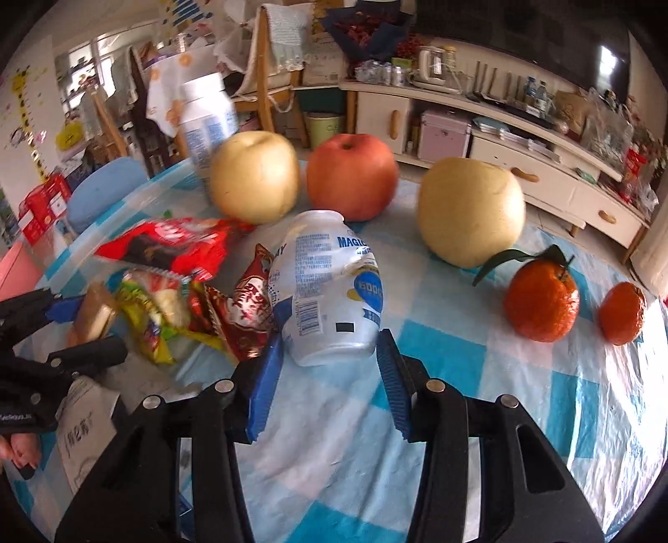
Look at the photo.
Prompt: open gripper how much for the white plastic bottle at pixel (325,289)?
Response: 58 millimeters

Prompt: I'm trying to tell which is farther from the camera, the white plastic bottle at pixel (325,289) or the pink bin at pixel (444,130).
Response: the pink bin

